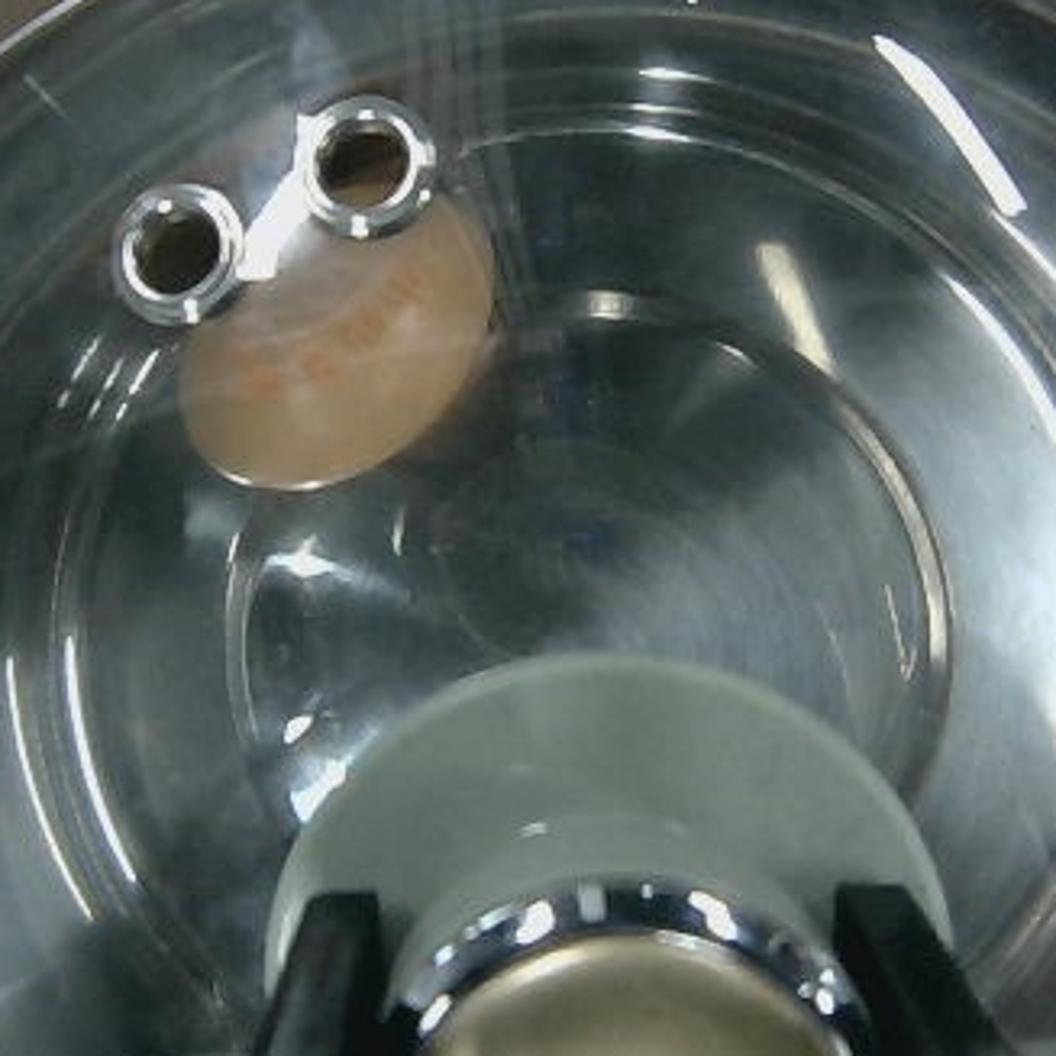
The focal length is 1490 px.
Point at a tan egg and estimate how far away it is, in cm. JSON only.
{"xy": [337, 363], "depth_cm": 24.7}
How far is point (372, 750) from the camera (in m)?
0.160
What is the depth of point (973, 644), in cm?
27.2
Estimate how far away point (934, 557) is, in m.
0.273
